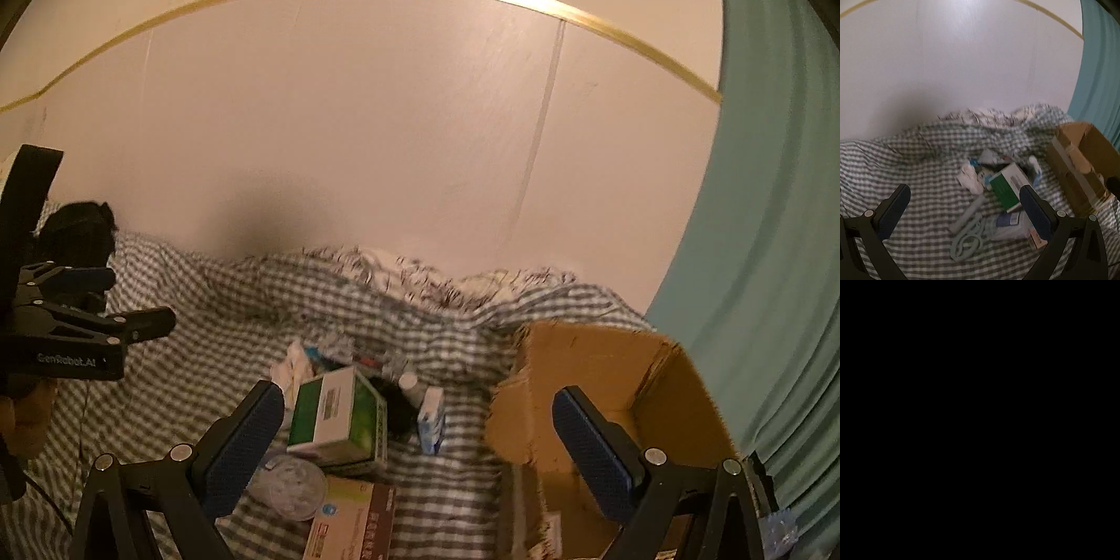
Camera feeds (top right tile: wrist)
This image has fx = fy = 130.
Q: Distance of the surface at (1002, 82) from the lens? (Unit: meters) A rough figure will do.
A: 0.38 meters
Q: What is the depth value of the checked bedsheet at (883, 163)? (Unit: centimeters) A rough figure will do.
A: 28 centimeters
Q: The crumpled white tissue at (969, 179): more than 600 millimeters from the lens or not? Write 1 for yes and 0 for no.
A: 0
